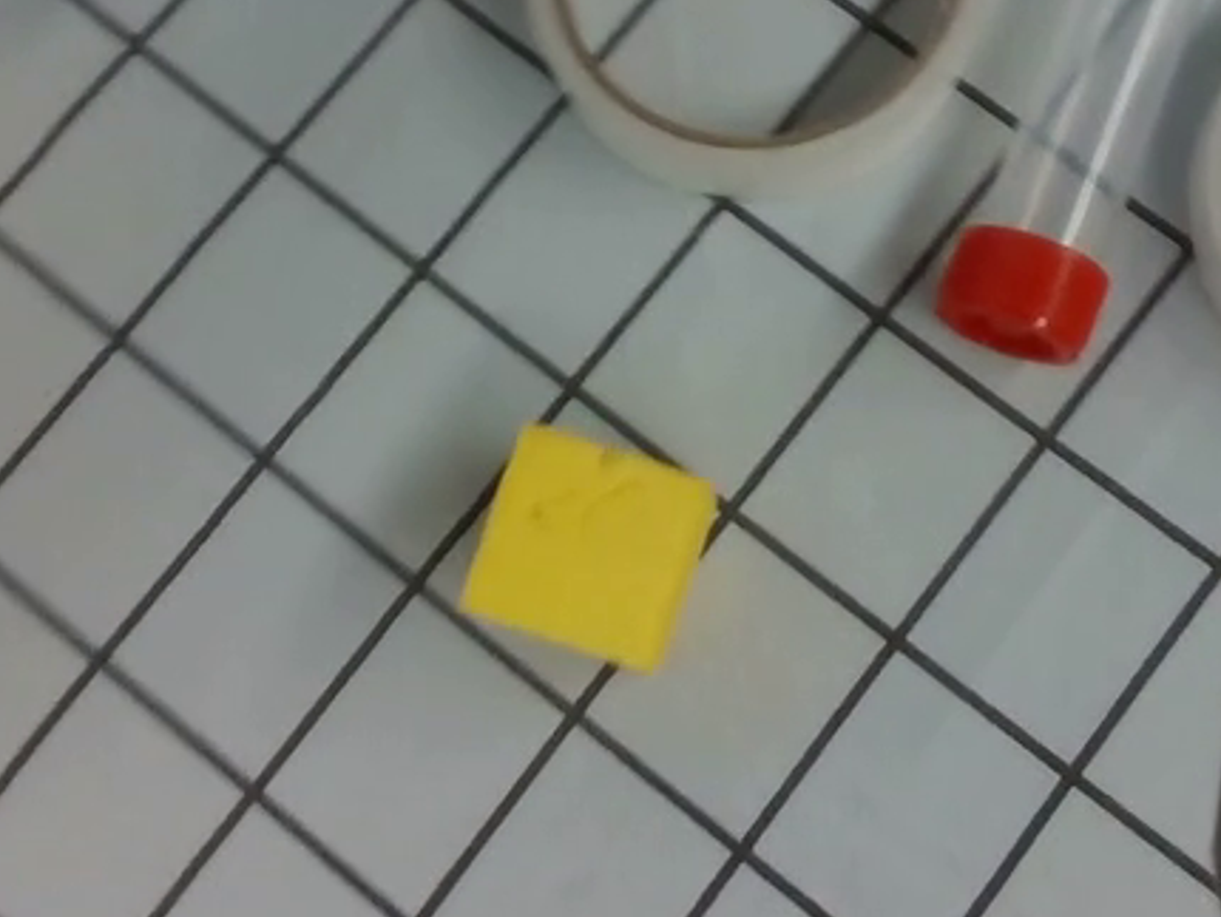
With x increasing to the right across the image, is the x-coordinate of the test tube greater than that of the yellow cube seen at column 594, row 535? Answer: Yes
Along the image's horizontal, which way should someone push the test tube to move it toward the yellow cube seen at column 594, row 535, left or right? Answer: Left
